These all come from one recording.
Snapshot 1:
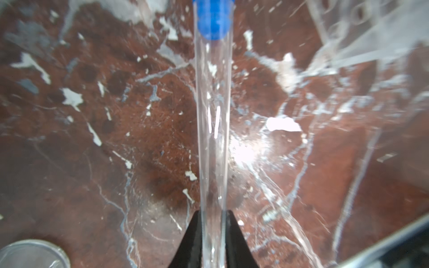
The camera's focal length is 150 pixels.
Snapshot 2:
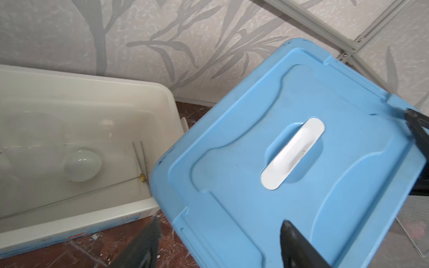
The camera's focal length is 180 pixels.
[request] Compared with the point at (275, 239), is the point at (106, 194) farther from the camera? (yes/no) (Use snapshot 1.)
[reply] no
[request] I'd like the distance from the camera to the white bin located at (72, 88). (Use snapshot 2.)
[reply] That's 31.9 centimeters.
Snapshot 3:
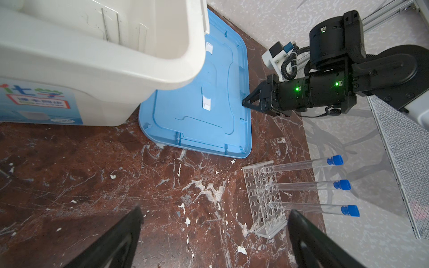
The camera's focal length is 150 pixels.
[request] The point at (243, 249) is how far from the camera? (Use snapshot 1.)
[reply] Its depth is about 6.4 centimeters.
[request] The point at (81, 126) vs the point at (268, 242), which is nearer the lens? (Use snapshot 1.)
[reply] The point at (81, 126), I think.
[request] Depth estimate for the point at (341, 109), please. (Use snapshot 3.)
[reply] Close to 24.9 centimeters.
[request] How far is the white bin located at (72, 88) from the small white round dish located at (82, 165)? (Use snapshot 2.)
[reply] Close to 16.4 centimeters.
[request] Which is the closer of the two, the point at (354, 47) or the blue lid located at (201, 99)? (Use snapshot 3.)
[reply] The point at (354, 47) is nearer.
